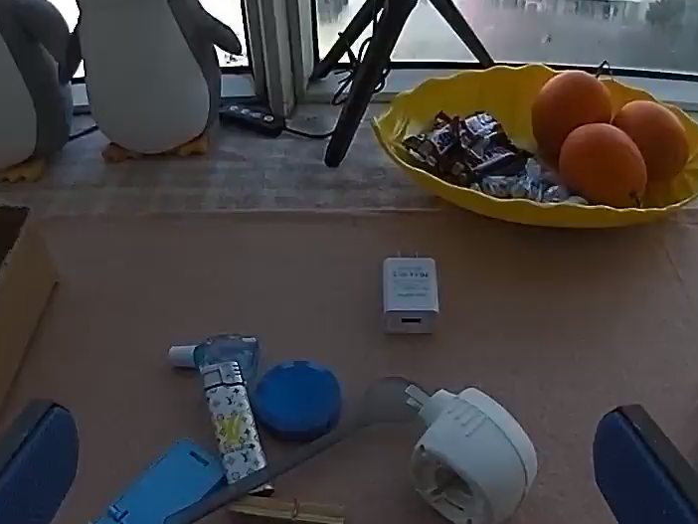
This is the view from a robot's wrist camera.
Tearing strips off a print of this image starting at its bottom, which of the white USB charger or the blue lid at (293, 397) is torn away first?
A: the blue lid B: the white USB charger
A
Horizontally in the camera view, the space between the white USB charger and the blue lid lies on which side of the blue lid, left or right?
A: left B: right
B
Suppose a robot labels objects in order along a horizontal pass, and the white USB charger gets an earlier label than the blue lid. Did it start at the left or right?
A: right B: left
A
